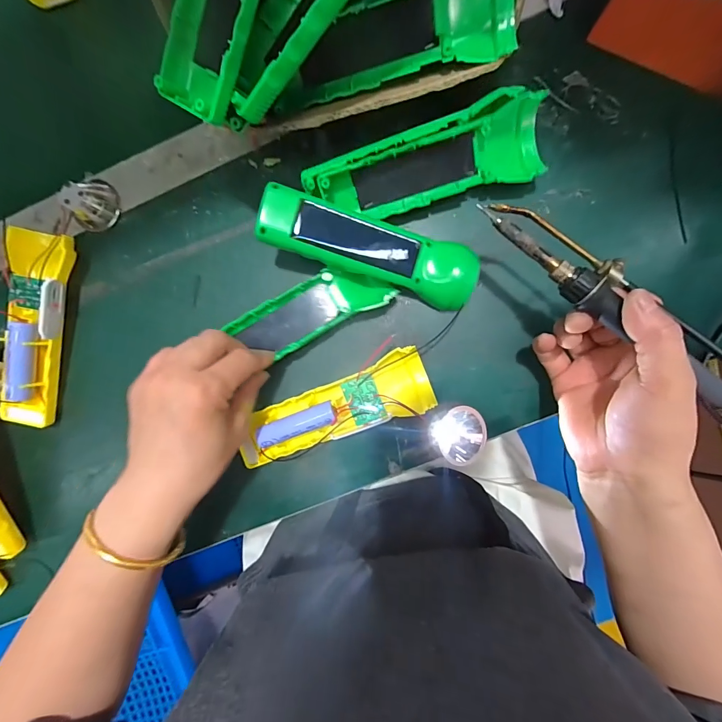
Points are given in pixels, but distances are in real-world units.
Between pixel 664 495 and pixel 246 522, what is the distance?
301mm

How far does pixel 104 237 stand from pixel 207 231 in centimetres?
9.4

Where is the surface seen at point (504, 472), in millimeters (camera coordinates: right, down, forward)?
(166, 129, 411)

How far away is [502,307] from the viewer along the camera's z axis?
0.289 metres

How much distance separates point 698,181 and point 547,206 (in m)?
0.111

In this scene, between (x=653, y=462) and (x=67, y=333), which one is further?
(x=67, y=333)

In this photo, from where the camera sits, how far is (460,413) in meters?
0.278

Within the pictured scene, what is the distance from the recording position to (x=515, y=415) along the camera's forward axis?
0.294 metres

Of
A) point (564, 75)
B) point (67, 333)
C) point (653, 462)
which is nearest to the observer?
point (653, 462)

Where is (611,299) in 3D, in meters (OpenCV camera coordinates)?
(0.143, -0.035, 0.203)

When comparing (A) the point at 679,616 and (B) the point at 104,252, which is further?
(B) the point at 104,252

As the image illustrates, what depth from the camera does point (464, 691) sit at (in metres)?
0.177

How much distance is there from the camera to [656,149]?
10.96 inches

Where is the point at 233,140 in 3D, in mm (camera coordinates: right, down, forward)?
(-108, -186, 300)

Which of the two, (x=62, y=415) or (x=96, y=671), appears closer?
(x=96, y=671)

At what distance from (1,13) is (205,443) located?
649 mm

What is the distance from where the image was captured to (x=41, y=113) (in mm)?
527

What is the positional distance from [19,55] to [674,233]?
79.9 centimetres

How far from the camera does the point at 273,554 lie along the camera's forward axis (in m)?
0.373

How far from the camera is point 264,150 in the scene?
0.301 m

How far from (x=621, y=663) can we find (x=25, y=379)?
0.469 m

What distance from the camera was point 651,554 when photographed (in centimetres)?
21.2

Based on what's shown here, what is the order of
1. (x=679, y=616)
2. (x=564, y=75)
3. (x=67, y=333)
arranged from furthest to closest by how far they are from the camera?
1. (x=67, y=333)
2. (x=564, y=75)
3. (x=679, y=616)
